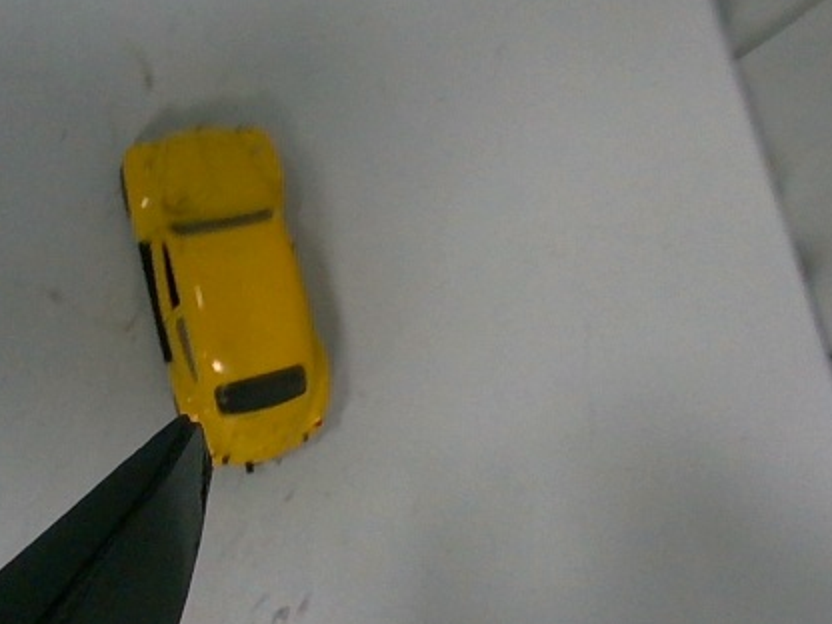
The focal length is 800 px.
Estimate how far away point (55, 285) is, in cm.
23.7
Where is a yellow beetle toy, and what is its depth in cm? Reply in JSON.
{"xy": [225, 291], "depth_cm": 21.5}
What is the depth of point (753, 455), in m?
0.32
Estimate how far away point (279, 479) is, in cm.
25.5
